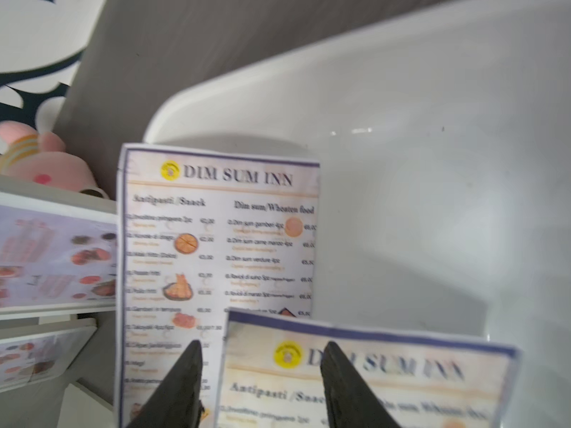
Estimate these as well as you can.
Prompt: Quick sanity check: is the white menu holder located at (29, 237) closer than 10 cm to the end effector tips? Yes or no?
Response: no

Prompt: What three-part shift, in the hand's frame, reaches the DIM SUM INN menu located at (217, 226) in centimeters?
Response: 3.9 left / 0.6 up / 8.6 forward

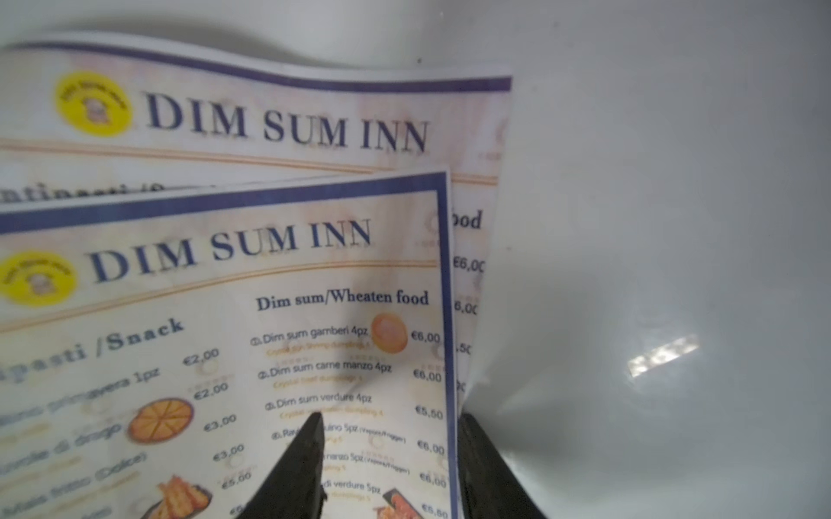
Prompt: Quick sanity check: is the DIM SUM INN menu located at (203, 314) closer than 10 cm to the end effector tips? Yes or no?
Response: yes

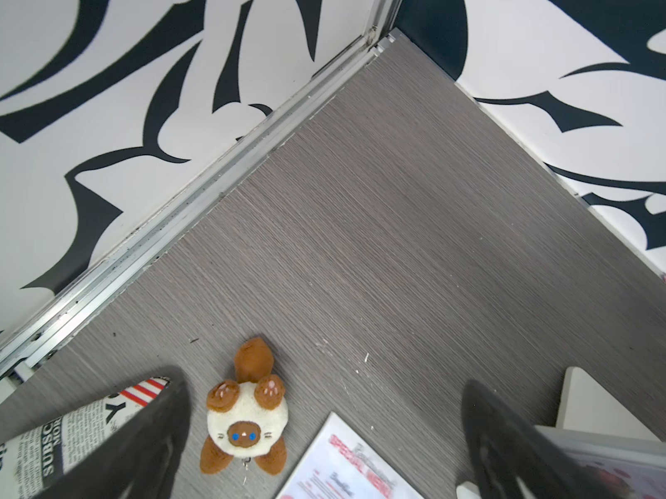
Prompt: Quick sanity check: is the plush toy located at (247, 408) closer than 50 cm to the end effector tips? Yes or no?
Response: yes

